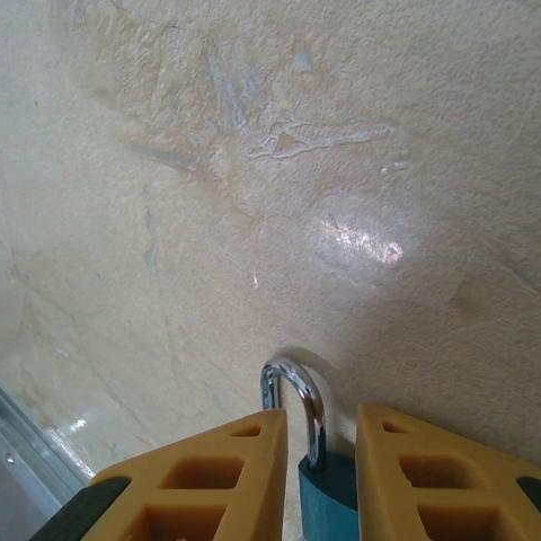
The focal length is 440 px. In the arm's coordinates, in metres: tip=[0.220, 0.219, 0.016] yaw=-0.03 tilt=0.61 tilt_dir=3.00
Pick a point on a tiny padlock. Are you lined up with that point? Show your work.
Tiny padlock: at (329, 498)
Spot straight below the gripper: (338, 426)
Error right in the image: about 0.003 m
Error up in the image: about -0.012 m
Image right, in the arm's axes = (cos(yaw), sin(yaw)) = (cos(-0.03), sin(-0.03)) = (1.000, -0.030)
Image up, in the arm's axes = (-sin(yaw), cos(yaw)) = (0.030, 1.000)
Move = error right * image right + error up * image up = 0.003 * (1.000, -0.030) + (-0.012) * (0.030, 1.000) = (0.003, -0.012) m
New position = tip + move = (0.220, 0.219) + (0.003, -0.012) = (0.223, 0.207) m
Length of the move = sqrt(0.003^2 + (-0.012)^2) = 0.012 m
Lined up (within 0.02 m)? 0.012 < 0.02, so yes
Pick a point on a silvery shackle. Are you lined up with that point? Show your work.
Silvery shackle: at (303, 395)
Spot straight below the gripper: (338, 426)
Error right in the image: about -0.008 m
Error up in the image: about 0.006 m
Image right, in the arm's axes = (cos(yaw), sin(yaw)) = (cos(-0.03), sin(-0.03)) = (1.000, -0.030)
Image up, in the arm's axes = (-sin(yaw), cos(yaw)) = (0.030, 1.000)
Move = error right * image right + error up * image up = -0.008 * (1.000, -0.030) + 0.006 * (0.030, 1.000) = (-0.008, 0.006) m
New position = tip + move = (0.220, 0.219) + (-0.008, 0.006) = (0.212, 0.225) m
Length of the move = sqrt((-0.008)^2 + 0.006^2) = 0.010 m
Lined up (within 0.02 m)? 0.010 < 0.02, so yes
